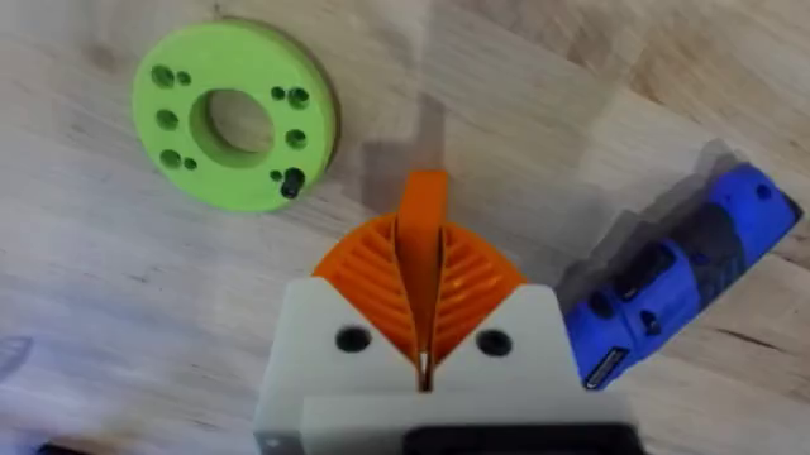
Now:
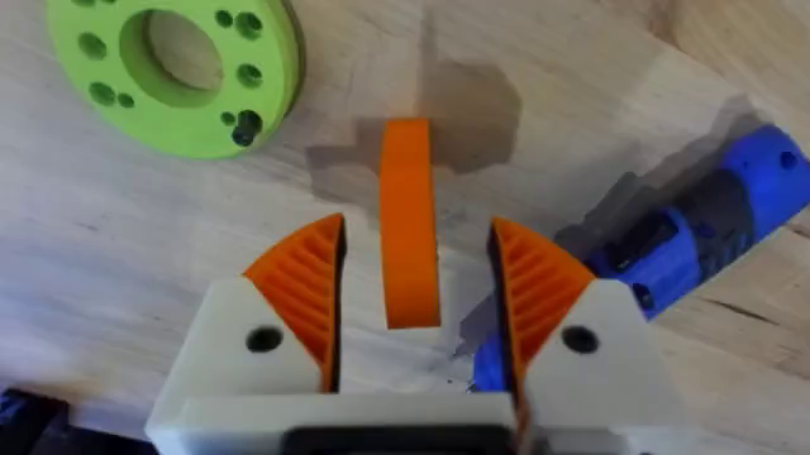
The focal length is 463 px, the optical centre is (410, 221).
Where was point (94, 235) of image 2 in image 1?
[143, 287]
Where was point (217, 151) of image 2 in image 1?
[263, 204]
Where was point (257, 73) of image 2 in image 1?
[302, 137]
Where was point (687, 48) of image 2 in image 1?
[666, 103]
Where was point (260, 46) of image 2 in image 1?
[306, 114]
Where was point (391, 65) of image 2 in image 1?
[414, 125]
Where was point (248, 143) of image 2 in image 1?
[293, 196]
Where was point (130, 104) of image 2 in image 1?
[193, 166]
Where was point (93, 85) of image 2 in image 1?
[163, 152]
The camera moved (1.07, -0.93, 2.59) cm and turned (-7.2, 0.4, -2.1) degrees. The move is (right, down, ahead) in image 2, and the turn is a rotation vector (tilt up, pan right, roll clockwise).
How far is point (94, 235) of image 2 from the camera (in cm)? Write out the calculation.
In image 1: (143, 287)
Lens distortion: small
Corrected for the turn = (143, 287) rotated by (7.2, -0.4, 2.1) degrees = (140, 219)
Shift in x = 140 - 94 = 46 px
Pixels from centre = 140 - 410 = -270 px
Depth = (focal length * move right - pixels from centre * move ahead) / shift = (463 * 1.07 - (-270) * 2.59) / 46 = (495.41 - (-699.3)) / 46 = 1194.71 / 46 = 26.0 cm
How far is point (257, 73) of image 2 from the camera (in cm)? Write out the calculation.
In image 1: (302, 137)
Lens distortion: small
Corrected for the turn = (302, 137) rotated by (7.2, -0.4, 2.1) degrees = (299, 71)
Shift in x = 299 - 257 = 42 px
Pixels from centre = 299 - 410 = -111 px
Depth = (focal length * move right - pixels from centre * move ahead) / shift = (463 * 1.07 - (-111) * 2.59) / 42 = (495.41 - (-287.49)) / 42 = 782.9 / 42 = 18.6 cm
